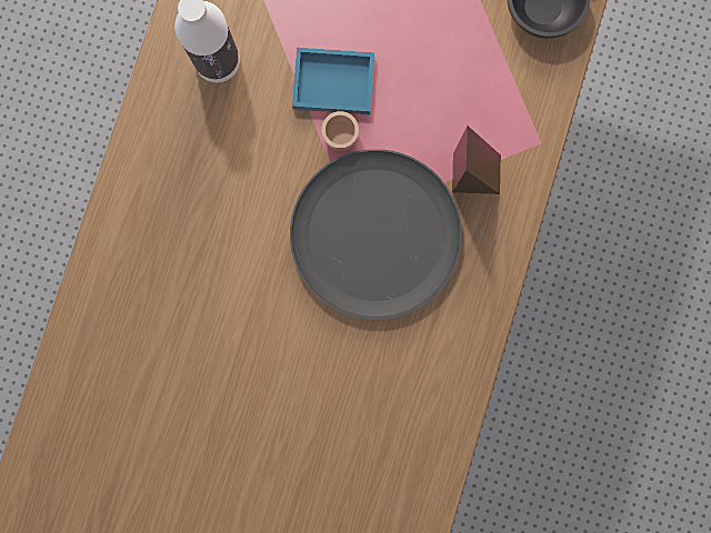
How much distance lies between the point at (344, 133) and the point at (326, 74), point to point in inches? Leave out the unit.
3

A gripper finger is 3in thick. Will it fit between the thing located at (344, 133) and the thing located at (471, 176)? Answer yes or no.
yes

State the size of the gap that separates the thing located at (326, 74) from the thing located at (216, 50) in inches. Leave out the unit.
3

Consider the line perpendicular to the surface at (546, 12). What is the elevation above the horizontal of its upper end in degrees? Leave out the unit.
90

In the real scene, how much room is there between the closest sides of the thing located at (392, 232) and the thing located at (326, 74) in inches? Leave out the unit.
2

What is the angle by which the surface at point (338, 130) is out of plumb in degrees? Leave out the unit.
89

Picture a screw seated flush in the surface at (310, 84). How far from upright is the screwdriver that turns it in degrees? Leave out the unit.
0

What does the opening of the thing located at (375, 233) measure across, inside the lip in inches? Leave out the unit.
8

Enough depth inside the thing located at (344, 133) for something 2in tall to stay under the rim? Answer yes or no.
no

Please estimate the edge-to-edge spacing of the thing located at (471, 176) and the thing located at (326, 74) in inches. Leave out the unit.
5

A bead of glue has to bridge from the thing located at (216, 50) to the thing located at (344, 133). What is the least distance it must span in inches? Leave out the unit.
5

